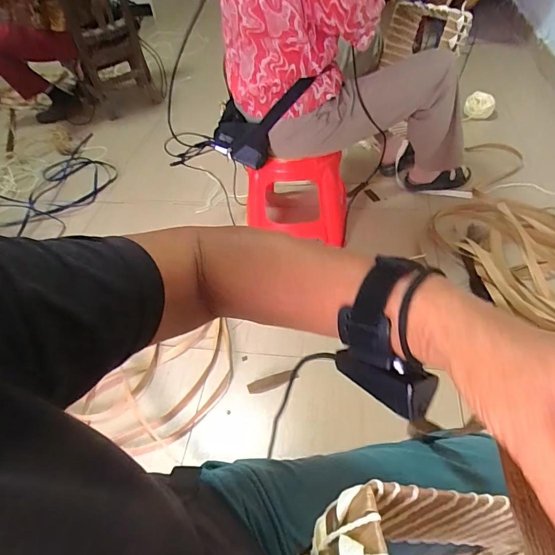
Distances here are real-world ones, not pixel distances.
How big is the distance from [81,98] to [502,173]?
2.061m

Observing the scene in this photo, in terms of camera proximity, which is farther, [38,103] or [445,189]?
[38,103]

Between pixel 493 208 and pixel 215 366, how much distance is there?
37.11 inches

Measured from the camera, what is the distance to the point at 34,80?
189.8 centimetres

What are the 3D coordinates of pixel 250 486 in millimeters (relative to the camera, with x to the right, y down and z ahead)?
(-29, 219, 421)

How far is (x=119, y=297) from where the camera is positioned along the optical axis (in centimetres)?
25.3

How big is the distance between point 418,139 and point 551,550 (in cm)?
120.5

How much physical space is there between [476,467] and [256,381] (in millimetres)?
596

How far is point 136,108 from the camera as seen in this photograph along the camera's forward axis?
2.166 m

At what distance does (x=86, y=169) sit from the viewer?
1741 millimetres

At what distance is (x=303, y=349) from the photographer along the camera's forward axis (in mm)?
1004

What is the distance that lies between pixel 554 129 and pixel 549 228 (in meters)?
0.612

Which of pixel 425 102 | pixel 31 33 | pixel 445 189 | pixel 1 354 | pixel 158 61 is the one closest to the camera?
pixel 1 354

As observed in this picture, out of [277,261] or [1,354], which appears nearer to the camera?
[1,354]

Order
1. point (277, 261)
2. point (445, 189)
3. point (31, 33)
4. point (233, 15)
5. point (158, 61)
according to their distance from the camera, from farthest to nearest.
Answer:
1. point (158, 61)
2. point (31, 33)
3. point (445, 189)
4. point (233, 15)
5. point (277, 261)

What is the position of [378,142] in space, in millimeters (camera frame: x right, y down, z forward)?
(399, -533, 1579)

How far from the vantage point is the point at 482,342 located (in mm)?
194

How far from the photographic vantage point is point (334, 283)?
0.860ft

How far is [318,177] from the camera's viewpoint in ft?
3.700

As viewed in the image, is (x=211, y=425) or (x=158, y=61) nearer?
(x=211, y=425)

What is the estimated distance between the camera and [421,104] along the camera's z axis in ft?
3.407

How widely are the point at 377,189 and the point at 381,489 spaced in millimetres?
1280

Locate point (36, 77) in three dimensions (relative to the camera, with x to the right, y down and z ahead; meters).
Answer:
(-1.144, -0.947, 1.903)
